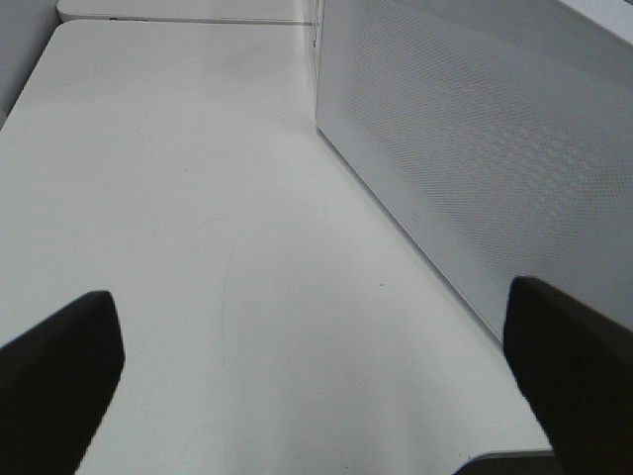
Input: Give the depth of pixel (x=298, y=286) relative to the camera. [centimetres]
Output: The range from the camera to pixel (x=298, y=286) is 42.6 centimetres.
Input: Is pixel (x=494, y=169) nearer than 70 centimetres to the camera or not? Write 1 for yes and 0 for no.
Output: 1
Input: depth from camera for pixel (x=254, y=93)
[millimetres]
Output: Seen from the camera, pixel (x=254, y=93) lies at a depth of 611 millimetres.
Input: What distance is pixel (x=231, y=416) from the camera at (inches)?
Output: Seen from the camera, pixel (x=231, y=416) lies at a depth of 13.8 inches.
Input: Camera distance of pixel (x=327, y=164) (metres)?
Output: Pixel (x=327, y=164) is at a depth of 0.530 metres.
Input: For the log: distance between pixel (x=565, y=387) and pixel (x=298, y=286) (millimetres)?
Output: The real-world distance between pixel (x=565, y=387) and pixel (x=298, y=286) is approximately 333 millimetres.
